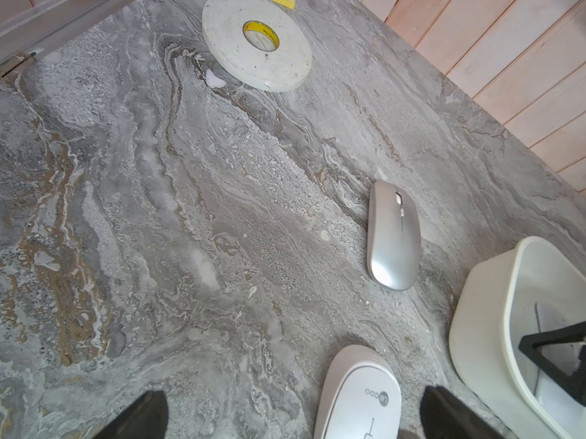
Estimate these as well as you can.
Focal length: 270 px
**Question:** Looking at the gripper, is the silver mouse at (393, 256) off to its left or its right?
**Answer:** Right.

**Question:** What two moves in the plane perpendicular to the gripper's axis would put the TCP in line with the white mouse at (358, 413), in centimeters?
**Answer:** Right: 4.4 cm / down: 9.1 cm.

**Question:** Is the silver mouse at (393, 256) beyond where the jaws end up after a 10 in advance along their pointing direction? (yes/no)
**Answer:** No.

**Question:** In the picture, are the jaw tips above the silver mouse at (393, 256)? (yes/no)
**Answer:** No.

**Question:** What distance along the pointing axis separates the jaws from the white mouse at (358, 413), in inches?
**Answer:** About 2.1 in.

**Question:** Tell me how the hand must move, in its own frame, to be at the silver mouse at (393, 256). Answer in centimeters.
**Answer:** Right: 9.2 cm / down: 3.4 cm / forward: 15.5 cm.

